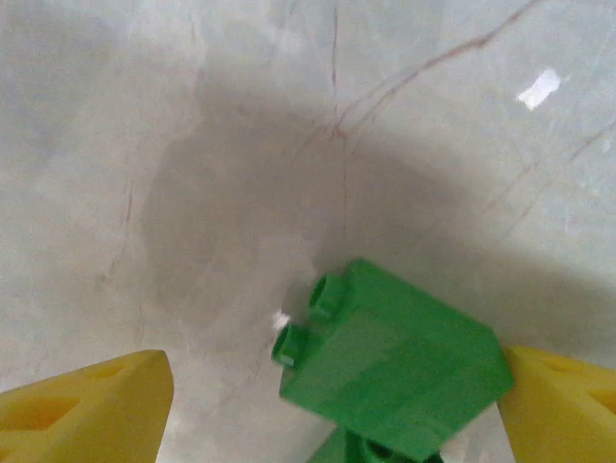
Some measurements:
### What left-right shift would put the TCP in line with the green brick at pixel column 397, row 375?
Right: 1.3 centimetres

